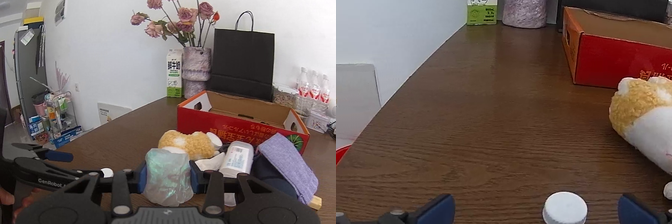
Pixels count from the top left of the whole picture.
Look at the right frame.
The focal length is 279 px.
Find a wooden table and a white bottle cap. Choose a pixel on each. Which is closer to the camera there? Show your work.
Wooden table: pixel (483, 120), depth ≈ 27.9 cm
White bottle cap: pixel (564, 212), depth ≈ 17.7 cm
Compare the depths: 17.7 < 27.9
Closer: white bottle cap
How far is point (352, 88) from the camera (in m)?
0.826
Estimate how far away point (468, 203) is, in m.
0.188
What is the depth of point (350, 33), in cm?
72.2
